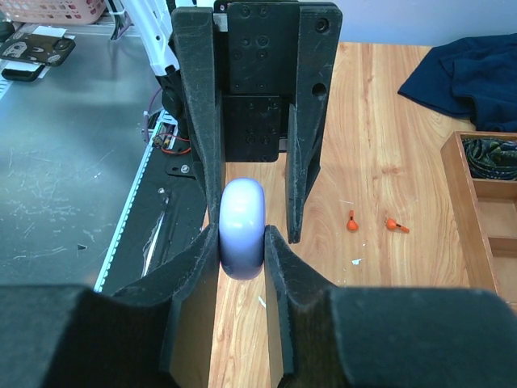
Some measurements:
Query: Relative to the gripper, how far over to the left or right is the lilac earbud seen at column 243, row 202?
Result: right by 1 mm
